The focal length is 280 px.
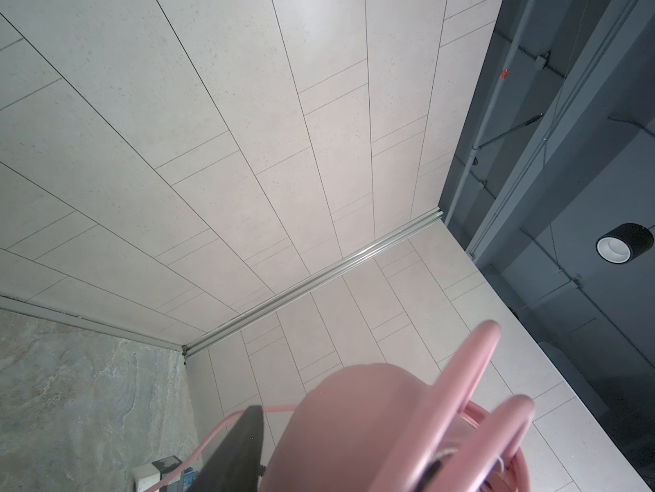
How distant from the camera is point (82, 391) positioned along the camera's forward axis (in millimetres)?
487

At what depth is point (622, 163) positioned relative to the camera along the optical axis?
1.890 meters

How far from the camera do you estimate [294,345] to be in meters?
0.852

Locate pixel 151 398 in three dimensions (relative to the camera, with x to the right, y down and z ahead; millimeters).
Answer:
(-421, 341, 632)

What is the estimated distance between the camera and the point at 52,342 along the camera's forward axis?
1.577 ft

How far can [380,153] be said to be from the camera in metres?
0.624

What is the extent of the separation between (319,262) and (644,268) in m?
2.597

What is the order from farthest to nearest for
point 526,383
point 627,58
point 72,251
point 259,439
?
1. point 627,58
2. point 526,383
3. point 72,251
4. point 259,439

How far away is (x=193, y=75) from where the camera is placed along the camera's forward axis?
0.366 meters

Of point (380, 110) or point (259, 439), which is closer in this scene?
point (259, 439)

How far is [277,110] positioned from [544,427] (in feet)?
2.919

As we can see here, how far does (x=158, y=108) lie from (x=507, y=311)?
3.019 feet

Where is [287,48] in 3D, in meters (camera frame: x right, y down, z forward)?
(-0.055, -0.252, 0.391)

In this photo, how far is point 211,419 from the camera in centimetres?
79.6

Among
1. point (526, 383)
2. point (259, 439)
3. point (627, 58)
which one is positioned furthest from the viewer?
point (627, 58)

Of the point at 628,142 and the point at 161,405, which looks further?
the point at 628,142

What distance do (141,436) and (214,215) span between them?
46.5cm

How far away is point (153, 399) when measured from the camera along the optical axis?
0.634m

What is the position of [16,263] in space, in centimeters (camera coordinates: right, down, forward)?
(-50.7, 2.6, 43.6)

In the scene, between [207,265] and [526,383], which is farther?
[526,383]

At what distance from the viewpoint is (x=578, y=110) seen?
1747 mm

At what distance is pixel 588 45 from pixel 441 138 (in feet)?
5.376

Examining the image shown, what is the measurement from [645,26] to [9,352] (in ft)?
7.952
